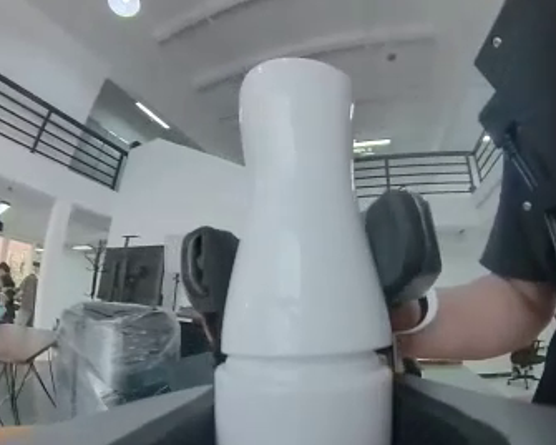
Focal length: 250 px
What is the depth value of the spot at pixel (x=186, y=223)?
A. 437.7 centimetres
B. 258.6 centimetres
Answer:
A
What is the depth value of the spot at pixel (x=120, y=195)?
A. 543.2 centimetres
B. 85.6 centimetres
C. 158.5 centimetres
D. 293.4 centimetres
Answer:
A
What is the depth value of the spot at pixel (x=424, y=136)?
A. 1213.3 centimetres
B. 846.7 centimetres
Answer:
B
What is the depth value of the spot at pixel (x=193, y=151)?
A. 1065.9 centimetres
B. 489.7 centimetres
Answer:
B
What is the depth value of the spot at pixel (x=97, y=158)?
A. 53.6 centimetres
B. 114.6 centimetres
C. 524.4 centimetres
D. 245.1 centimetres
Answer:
C
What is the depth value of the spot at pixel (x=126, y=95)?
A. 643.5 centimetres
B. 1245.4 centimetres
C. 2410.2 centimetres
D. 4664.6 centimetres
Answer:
A
